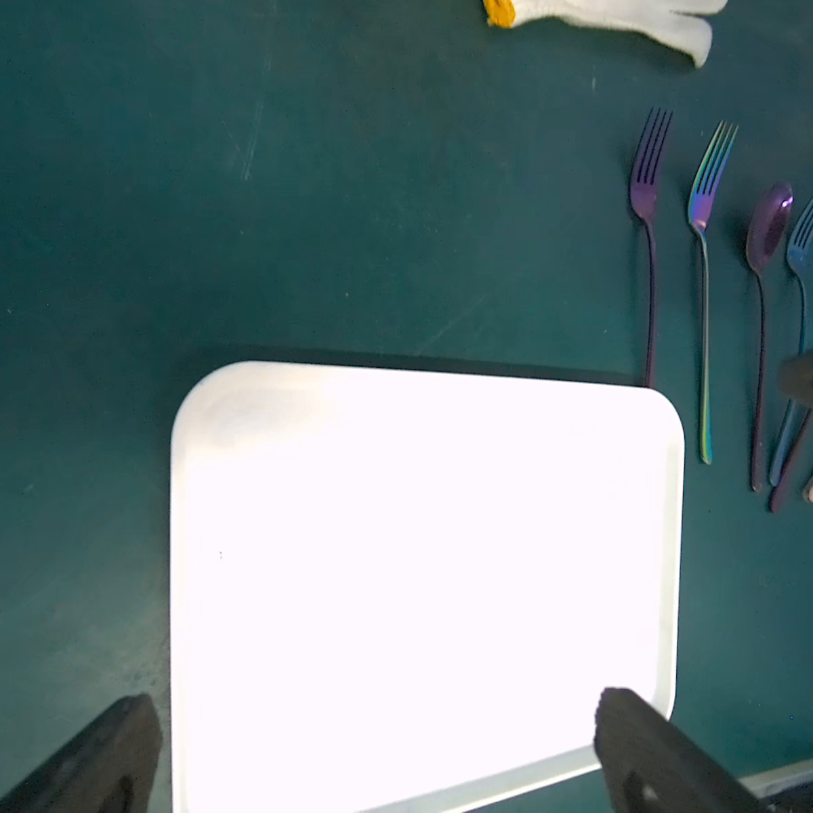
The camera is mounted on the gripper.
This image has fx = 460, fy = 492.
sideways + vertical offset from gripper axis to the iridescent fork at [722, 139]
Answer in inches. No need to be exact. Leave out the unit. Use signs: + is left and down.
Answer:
(-9, -5)
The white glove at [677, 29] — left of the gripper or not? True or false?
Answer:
False
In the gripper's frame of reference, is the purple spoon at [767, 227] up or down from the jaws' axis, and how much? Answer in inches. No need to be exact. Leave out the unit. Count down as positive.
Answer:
-3
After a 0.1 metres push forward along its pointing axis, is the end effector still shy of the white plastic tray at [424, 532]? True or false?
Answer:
True
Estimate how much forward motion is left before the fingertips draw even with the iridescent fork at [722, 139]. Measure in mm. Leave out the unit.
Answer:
300
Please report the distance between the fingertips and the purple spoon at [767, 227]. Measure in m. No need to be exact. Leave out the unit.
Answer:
0.40
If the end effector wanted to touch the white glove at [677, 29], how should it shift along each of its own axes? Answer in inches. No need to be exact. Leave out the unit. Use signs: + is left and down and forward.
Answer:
(-7, -7, 12)
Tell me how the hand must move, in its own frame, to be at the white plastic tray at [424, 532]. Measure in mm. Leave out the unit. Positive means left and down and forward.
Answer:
(-25, 67, 137)
